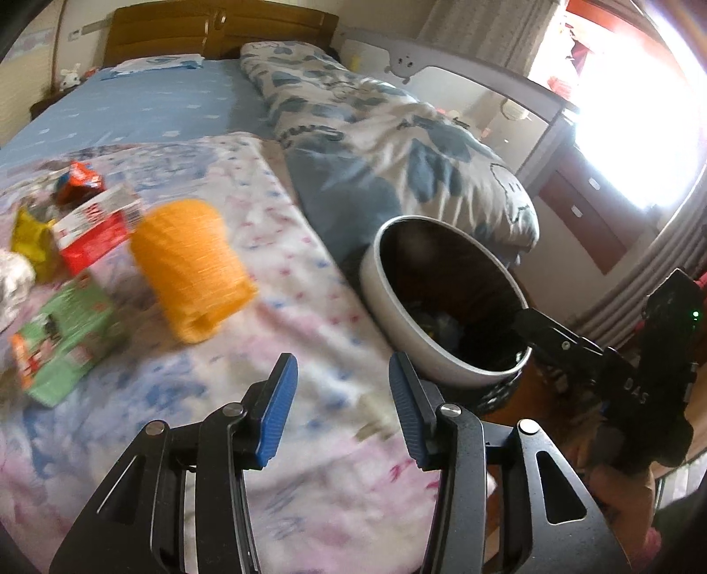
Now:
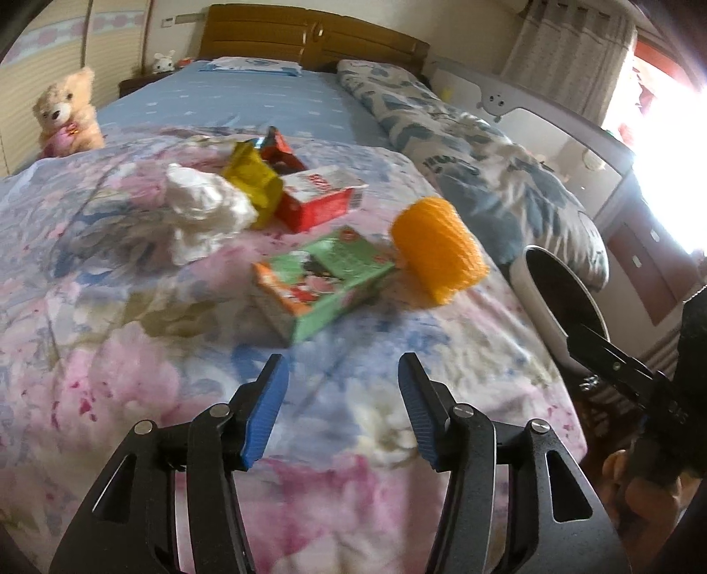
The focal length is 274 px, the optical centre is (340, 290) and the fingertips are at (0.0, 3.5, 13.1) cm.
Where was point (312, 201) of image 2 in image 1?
[74, 242]
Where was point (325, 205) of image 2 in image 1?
[95, 240]
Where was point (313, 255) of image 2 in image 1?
[51, 314]
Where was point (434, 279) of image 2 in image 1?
[171, 314]
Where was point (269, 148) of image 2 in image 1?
[67, 184]
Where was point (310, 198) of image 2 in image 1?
[74, 238]
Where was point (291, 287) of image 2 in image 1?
[30, 357]
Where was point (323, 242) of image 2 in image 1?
[61, 297]
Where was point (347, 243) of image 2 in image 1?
[80, 291]
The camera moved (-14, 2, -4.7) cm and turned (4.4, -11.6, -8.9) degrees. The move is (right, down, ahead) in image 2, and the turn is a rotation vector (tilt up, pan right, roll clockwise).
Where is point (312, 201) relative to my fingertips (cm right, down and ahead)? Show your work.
Match in image 1: (74, 242)
Lens distortion: too large to triangulate
Estimated depth ≈ 21.2 cm
Right of the camera ≈ -2.3 cm
Down from the camera ≈ -7.2 cm
Offset = (right, down, depth) - fingertips = (-2.3, -7.2, 21.2) - (0.0, 3.5, 13.1) = (-2.3, -10.7, 8.1) cm
If I closed now, would that point be between the fingertips? no
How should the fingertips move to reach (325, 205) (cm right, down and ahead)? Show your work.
Match in image 1: (95, 240)
Lens distortion: too large to triangulate
Estimated depth ≈ 23.1 cm
Right of the camera ≈ -1.3 cm
Down from the camera ≈ -7.4 cm
Offset = (right, down, depth) - fingertips = (-1.3, -7.4, 23.1) - (0.0, 3.5, 13.1) = (-1.3, -10.9, 10.0) cm
If I closed now, would that point be between the fingertips? no
